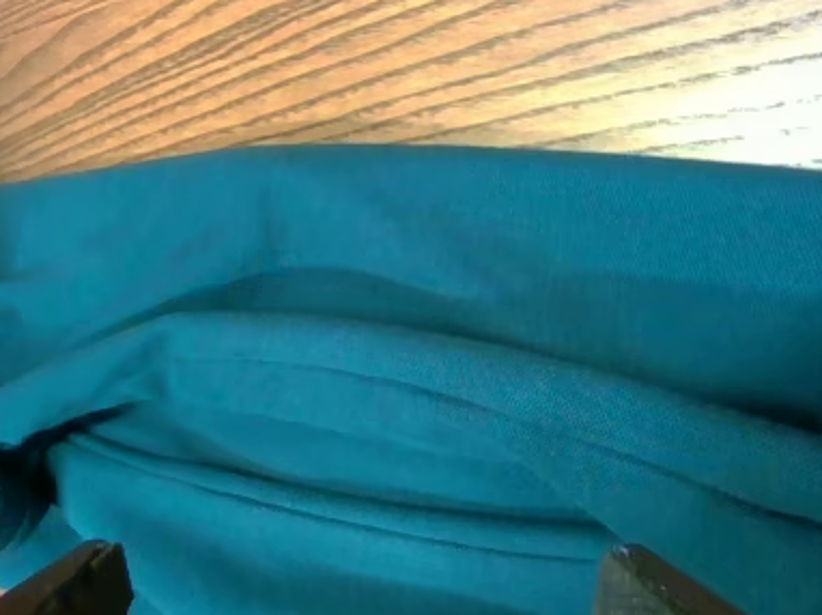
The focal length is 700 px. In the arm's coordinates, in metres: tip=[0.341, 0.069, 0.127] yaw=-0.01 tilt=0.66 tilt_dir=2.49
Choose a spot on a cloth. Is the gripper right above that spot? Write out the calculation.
Cloth: at (369, 373)
Spot straight below the gripper: (575, 436)
Gap right in the image ≈ -0.065 m
Gap up in the image ≈ 0.012 m
Image right, in the arm's axes = (cos(yaw), sin(yaw)) = (cos(-0.01), sin(-0.01)) = (1.000, -0.010)
Image up, in the arm's axes = (-sin(yaw), cos(yaw)) = (0.010, 1.000)
Move = gap right × image right + gap up × image up = -0.065 × (1.000, -0.010) + 0.012 × (0.010, 1.000) = (-0.065, 0.013) m
Target = tip + move = (0.341, 0.069) + (-0.065, 0.013) = (0.276, 0.082) m
Length of the move = √((-0.065)² + 0.013²) = 0.066 m
Lined up (within 0.02 m)? 0.066 ≥ 0.02, so no
